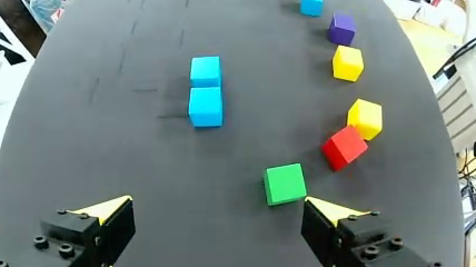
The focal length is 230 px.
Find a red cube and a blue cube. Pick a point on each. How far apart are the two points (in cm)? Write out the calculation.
Red cube: at (346, 144), depth ≈ 19.4 cm
Blue cube: at (205, 99), depth ≈ 23.0 cm
Offset across the image ≈ 13.9 cm
Depth offset = 23.0 − 19.4 = 3.6 cm
Straight-line distance = √(offset across the image² + depth offset²) = √(13.9² + 3.6²) = 14.4 cm
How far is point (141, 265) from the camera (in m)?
0.184
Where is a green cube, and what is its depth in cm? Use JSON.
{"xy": [285, 183], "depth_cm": 18.5}
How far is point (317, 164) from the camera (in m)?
0.217
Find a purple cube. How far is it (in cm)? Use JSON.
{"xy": [341, 32], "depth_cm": 27.0}
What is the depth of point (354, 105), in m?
0.223
